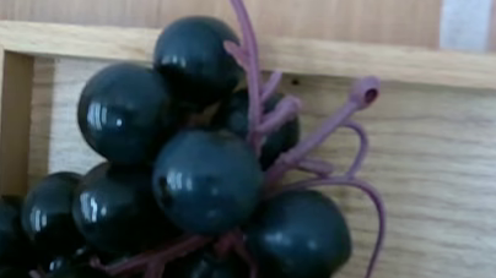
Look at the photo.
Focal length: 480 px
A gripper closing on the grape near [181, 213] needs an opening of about 2.0 cm.
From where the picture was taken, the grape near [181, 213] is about 8.3 cm away.
